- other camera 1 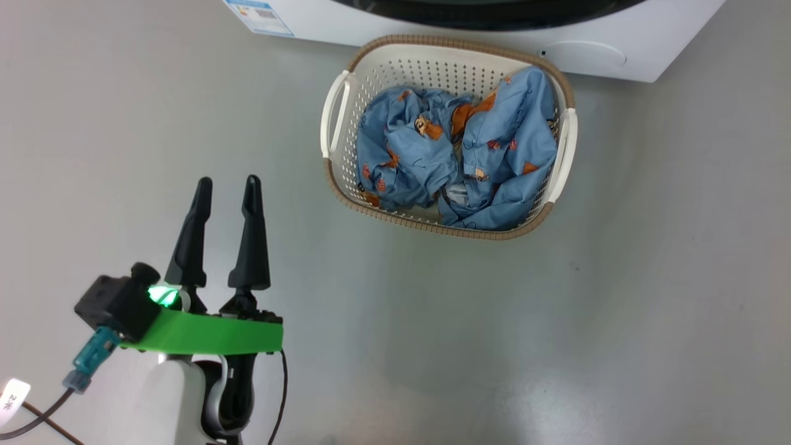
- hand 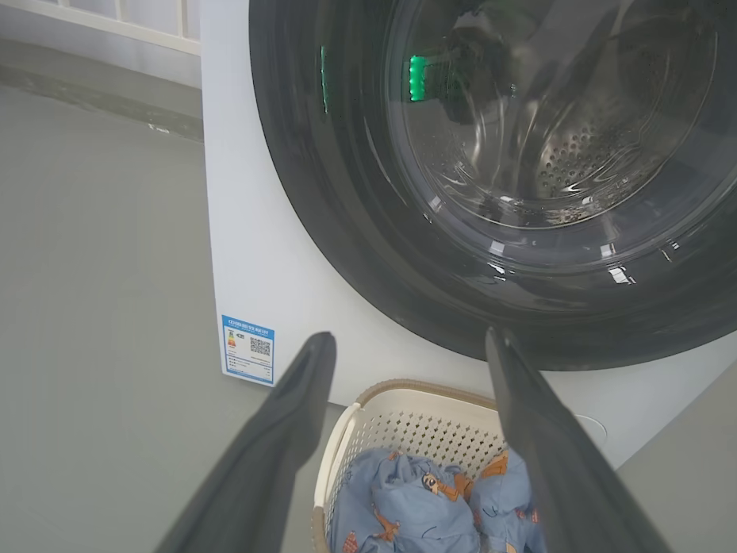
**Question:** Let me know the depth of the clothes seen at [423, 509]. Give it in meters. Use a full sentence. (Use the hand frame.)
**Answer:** The clothes seen at [423, 509] has a depth from the camera of 0.381 m.

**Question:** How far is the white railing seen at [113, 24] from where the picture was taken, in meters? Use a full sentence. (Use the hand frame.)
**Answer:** From where the picture was taken, the white railing seen at [113, 24] is about 1.275 m away.

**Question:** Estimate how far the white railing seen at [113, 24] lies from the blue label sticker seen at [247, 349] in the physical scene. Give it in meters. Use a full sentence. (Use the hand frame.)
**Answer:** The actual distance between the blue label sticker seen at [247, 349] and the white railing seen at [113, 24] is close to 1.278 m.

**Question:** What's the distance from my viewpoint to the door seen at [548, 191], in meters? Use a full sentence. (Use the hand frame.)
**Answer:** Seen from the camera, the door seen at [548, 191] lies at a depth of 0.375 m.

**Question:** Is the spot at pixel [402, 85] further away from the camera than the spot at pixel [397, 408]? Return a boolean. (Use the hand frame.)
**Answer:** false

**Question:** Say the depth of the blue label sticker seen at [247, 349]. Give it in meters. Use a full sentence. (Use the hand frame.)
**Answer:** The distance between the lens and the blue label sticker seen at [247, 349] is 0.532 m.

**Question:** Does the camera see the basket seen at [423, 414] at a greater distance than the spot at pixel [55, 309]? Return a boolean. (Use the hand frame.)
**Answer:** false

